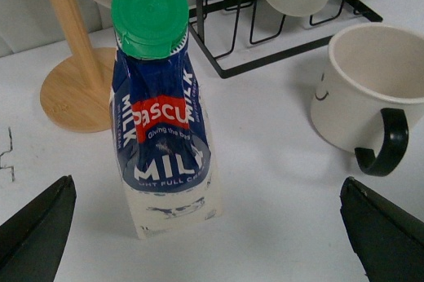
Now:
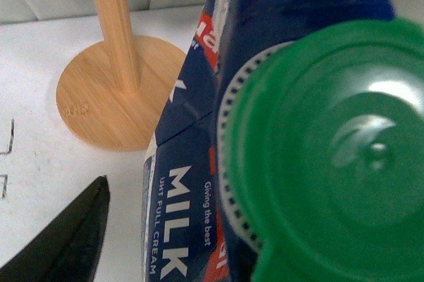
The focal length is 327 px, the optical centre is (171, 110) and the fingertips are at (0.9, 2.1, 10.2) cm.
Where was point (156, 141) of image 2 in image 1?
[113, 90]
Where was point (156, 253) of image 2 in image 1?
[120, 139]
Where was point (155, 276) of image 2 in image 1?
[121, 148]
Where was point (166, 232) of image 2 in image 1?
[124, 126]
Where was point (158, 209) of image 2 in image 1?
[118, 119]
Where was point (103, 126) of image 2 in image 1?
[81, 115]
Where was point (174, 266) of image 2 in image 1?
[130, 138]
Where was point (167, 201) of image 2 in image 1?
[122, 113]
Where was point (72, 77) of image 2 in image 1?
[51, 87]
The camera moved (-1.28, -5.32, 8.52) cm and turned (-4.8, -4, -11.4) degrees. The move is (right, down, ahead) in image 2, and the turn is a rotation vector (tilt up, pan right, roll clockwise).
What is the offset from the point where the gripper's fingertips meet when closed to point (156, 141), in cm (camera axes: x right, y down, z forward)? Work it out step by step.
In image 1: (113, 90)
Lens distortion: small
With the camera's turn undone = (113, 90) rotated by (4.8, 4, 11.4) degrees = (144, 54)
Parallax in y = 54 - 141 = -87 px
Pixels from centre = 54 - 110 = -56 px
Depth = (focal length * move down - pixels from centre * move ahead) / parallax = (327 * (-5.32) - (-56) * 8.52) / (-87) = (-1739.64 - (-477.12)) / (-87) = -1262.52 / (-87) = 14.5 cm
Right of the camera = (x - centre x) * depth / focal length = (156 - 171) * 14.5 / 327 = -0.7 cm
Down from the camera = (y - centre y) * depth / focal length = (141 - 110) * 14.5 / 327 = 1.4 cm
Offset = (right, down, depth) - fingertips = (-0.7, 1.4, 14.5) - (0.9, 2.1, 10.2) = (-1.6, -0.7, 4.3) cm
Would the fingertips close on that exact spot? no
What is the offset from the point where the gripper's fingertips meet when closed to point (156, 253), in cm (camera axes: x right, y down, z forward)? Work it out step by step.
In image 1: (120, 139)
Lens distortion: small
With the camera's turn undone = (120, 139) rotated by (4.8, 4, 11.4) degrees = (141, 103)
Parallax in y = 103 - 253 = -150 px
Pixels from centre = 103 - 110 = -7 px
Depth = (focal length * move down - pixels from centre * move ahead) / parallax = (327 * (-5.32) - (-7) * 8.52) / (-150) = (-1739.64 - (-59.64)) / (-150) = -1680 / (-150) = 11.2 cm
Right of the camera = (x - centre x) * depth / focal length = (156 - 171) * 11.2 / 327 = -0.5 cm
Down from the camera = (y - centre y) * depth / focal length = (253 - 110) * 11.2 / 327 = 4.9 cm
Offset = (right, down, depth) - fingertips = (-0.5, 4.9, 11.2) - (0.9, 2.1, 10.2) = (-1.4, 2.8, 1.0) cm
Would the fingertips close on that exact spot? no
